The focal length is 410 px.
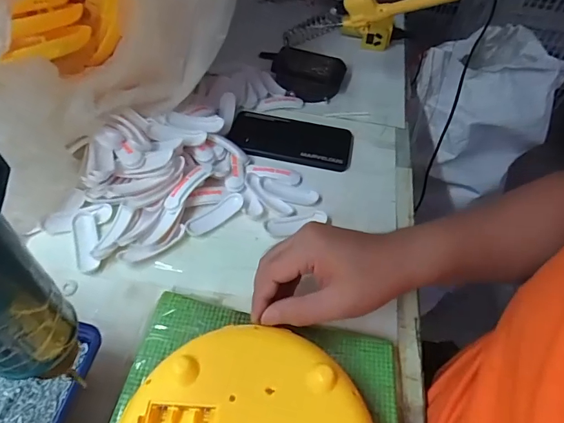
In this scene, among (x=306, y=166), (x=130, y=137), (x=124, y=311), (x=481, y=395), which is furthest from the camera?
(x=306, y=166)

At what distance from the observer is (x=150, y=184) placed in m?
0.442

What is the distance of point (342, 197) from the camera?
1.625 feet

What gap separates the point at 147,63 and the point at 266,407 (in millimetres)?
382

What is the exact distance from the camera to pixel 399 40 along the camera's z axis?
0.701m

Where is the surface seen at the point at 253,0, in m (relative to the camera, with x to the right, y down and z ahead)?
(-0.059, -0.432, 0.798)

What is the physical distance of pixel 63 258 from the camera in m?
0.428

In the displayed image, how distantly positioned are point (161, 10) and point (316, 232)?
0.945 ft

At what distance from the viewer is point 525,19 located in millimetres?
1456

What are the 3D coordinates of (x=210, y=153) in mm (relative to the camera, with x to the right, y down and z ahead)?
(-86, -71, 487)

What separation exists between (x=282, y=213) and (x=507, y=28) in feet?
2.070

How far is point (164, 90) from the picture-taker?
0.490m

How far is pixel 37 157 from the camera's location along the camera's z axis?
0.402m

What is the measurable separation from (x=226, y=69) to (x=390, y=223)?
34.0cm

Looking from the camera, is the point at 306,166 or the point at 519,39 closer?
the point at 306,166

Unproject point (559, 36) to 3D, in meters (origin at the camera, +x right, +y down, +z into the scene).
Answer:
(1.051, -0.668, 1.482)

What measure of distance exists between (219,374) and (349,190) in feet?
0.883

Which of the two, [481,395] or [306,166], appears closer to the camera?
[481,395]

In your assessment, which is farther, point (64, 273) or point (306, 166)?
point (306, 166)

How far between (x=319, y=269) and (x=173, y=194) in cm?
20.0

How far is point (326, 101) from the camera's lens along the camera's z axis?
1.977ft

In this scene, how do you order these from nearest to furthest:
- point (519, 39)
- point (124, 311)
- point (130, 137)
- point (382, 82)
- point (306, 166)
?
point (124, 311), point (130, 137), point (306, 166), point (382, 82), point (519, 39)

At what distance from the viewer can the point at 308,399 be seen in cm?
31.2
